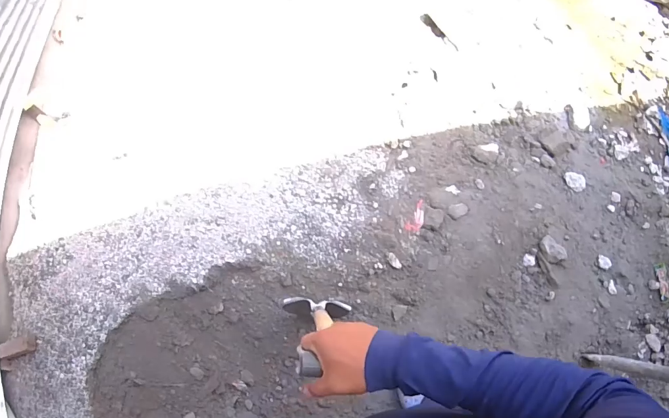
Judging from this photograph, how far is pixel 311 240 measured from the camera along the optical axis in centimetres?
142.2

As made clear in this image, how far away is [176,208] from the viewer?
4.844 ft

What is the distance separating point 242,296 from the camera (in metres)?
1.391

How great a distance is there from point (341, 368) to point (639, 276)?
152.2 centimetres

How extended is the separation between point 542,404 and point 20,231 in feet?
6.545

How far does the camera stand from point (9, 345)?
113.1cm

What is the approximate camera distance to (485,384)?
36.4cm

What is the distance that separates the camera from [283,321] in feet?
4.687

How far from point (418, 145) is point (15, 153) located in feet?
6.474

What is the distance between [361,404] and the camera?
1.386 metres

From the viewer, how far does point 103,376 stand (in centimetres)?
117.1

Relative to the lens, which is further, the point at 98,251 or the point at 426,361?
the point at 98,251

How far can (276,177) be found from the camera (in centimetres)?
162.0

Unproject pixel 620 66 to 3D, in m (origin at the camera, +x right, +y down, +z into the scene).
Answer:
(1.526, -0.887, 1.751)

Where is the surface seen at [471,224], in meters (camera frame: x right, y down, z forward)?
(0.520, 0.051, 1.488)

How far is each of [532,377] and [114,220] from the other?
1.605 meters

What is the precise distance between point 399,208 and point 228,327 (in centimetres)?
76.9

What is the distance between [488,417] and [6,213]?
6.401ft

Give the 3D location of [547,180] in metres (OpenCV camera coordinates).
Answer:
(0.882, -0.149, 1.539)
